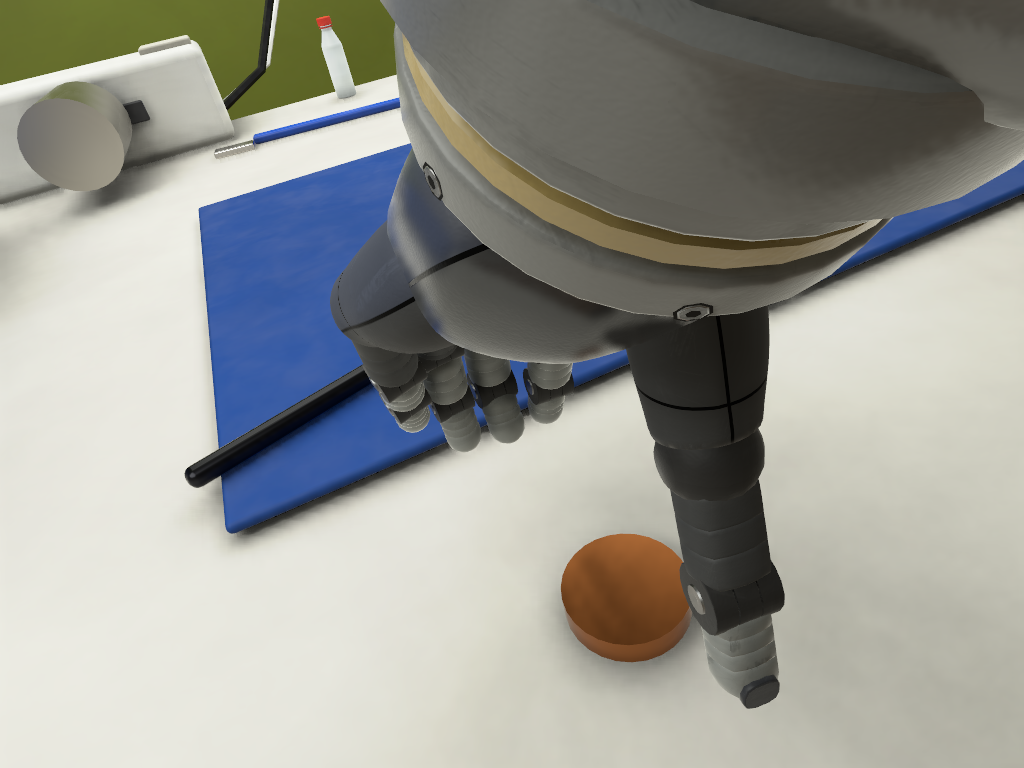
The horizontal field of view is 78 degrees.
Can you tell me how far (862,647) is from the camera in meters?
0.213

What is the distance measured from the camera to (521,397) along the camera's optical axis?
337 mm

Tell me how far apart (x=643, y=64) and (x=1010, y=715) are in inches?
9.42

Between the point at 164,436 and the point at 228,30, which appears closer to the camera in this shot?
the point at 164,436

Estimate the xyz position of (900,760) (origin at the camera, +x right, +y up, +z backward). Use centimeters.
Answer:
(11.3, -11.0, -18.5)

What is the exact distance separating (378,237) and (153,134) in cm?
111.1

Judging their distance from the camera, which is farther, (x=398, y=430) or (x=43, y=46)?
(x=43, y=46)

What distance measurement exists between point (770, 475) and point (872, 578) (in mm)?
59

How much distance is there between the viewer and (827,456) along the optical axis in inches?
11.07

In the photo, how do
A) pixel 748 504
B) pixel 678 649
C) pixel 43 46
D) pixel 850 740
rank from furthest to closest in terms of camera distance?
pixel 43 46 > pixel 678 649 > pixel 850 740 > pixel 748 504

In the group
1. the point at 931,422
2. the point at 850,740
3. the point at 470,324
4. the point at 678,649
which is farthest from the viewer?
the point at 931,422

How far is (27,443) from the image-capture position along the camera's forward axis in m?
0.409

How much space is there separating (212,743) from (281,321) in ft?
0.973

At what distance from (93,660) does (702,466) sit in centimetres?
27.2

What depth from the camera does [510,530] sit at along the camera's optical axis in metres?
0.280

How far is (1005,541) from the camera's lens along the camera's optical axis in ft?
0.767

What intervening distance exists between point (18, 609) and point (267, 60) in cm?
128.1

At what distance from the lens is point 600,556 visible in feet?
0.811

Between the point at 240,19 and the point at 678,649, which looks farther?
the point at 240,19

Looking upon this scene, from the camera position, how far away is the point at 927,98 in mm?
34

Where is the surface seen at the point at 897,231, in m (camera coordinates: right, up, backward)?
(0.246, 0.097, -0.405)

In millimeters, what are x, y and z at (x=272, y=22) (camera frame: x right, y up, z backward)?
(-484, 731, -1281)

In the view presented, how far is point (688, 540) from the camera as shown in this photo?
13.8 centimetres
